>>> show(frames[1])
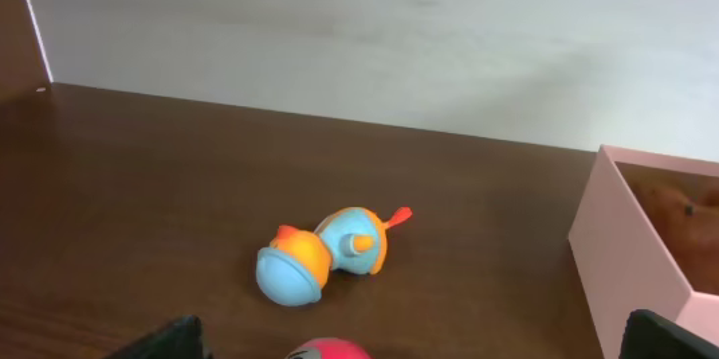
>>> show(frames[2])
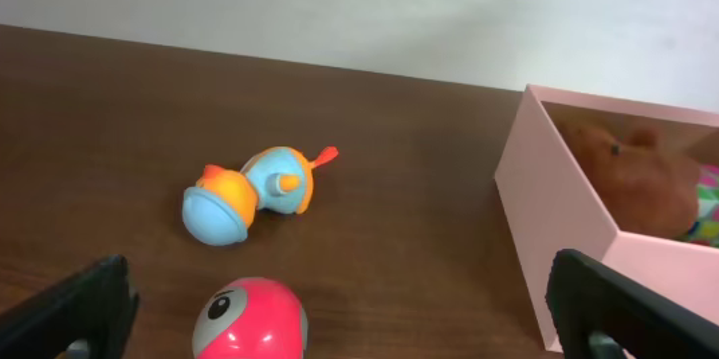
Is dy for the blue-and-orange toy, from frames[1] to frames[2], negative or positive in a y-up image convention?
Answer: positive
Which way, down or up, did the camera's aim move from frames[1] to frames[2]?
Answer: down
